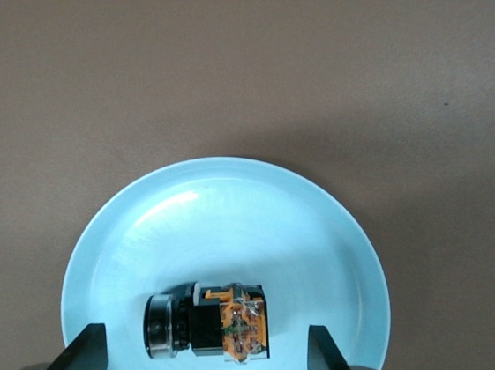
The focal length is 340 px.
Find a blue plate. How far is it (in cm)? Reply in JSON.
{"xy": [219, 220], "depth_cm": 19.7}
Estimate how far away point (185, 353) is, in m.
0.210
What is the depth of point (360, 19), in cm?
18.7
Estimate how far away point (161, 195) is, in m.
0.192
